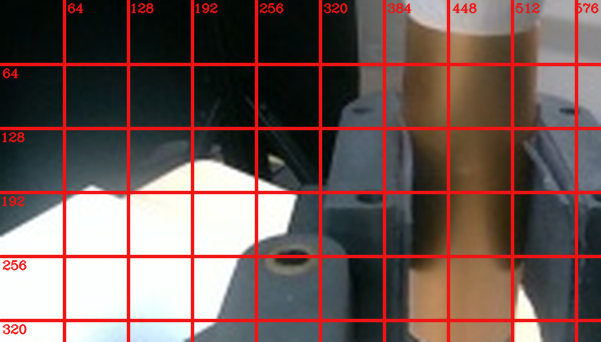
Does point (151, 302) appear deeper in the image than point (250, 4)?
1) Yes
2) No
2) No

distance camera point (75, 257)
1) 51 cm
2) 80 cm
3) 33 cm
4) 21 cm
1) 51 cm

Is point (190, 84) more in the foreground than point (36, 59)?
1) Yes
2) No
2) No

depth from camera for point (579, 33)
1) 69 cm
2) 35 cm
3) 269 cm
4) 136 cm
4) 136 cm

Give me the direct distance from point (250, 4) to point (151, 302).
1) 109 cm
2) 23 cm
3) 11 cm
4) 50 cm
1) 109 cm

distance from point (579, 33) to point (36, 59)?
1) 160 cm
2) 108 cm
2) 108 cm

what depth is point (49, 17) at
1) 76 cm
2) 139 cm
2) 139 cm

